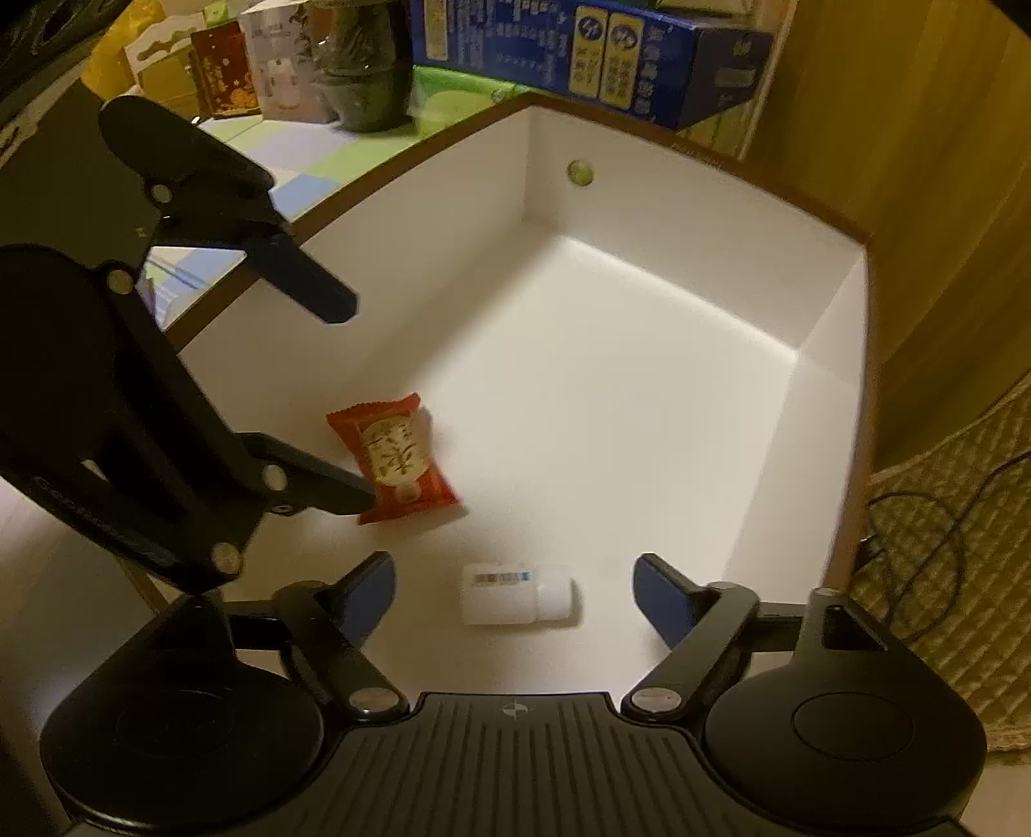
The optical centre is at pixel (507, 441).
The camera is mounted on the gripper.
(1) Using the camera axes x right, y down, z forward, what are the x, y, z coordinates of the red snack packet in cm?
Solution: [-6.8, -0.7, 23.4]
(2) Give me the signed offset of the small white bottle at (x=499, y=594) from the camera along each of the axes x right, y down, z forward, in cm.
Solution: [-0.6, 6.3, 20.0]
